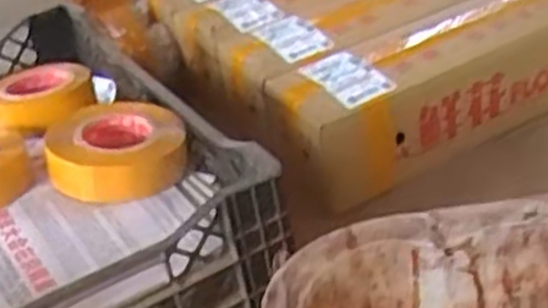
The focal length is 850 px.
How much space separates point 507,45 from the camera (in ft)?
3.968

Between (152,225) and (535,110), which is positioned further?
(535,110)

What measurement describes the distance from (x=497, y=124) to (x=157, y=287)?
64.4 centimetres

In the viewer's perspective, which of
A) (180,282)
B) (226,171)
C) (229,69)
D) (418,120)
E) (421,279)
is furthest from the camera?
(229,69)

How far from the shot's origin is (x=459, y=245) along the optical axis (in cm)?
48.6

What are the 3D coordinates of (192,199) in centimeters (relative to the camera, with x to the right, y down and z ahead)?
(-8.7, 5.0, 92.9)

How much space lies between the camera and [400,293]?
0.505 m

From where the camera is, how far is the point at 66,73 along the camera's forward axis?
109.6cm

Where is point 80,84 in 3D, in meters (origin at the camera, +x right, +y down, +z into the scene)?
(-0.240, -0.086, 1.084)

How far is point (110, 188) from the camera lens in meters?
0.881

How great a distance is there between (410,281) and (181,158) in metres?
0.498

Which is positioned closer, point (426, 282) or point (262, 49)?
point (426, 282)

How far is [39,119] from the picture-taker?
40.16 inches

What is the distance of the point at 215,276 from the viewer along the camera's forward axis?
82.6cm

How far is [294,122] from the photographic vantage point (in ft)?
3.591

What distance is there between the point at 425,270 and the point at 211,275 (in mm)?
367

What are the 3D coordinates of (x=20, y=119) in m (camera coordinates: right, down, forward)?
(-0.294, -0.041, 1.023)

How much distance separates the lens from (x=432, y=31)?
1226 millimetres

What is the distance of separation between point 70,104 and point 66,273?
285 mm

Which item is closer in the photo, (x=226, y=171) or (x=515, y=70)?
(x=226, y=171)

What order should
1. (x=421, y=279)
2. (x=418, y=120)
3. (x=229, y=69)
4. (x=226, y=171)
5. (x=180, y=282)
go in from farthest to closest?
(x=229, y=69)
(x=418, y=120)
(x=226, y=171)
(x=180, y=282)
(x=421, y=279)

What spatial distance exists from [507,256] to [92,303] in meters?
0.398

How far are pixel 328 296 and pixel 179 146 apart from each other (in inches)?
19.53
